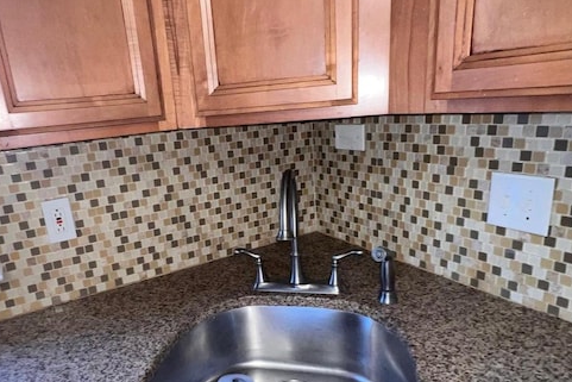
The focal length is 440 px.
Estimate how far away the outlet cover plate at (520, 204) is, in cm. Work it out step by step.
Endpoints: (488, 199), (552, 207)
True size ≈ 13.4 cm
Size in the image = √((552 - 488)² + (207 - 199)²) = 64 px
Depth = focal length · true size / size in the image = 440 · 13.4 / 64 = 92.1 cm
